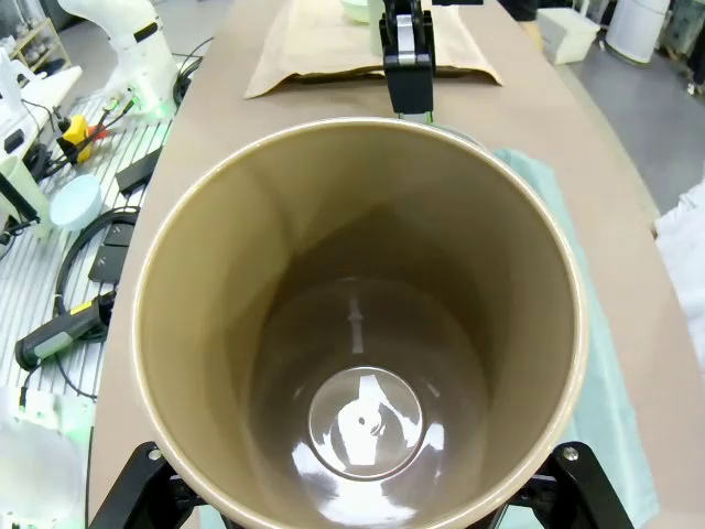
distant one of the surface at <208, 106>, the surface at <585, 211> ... surface at <208, 106>
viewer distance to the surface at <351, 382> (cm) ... 16
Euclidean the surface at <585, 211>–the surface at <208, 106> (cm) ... 51
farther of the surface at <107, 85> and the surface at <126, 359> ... surface at <107, 85>
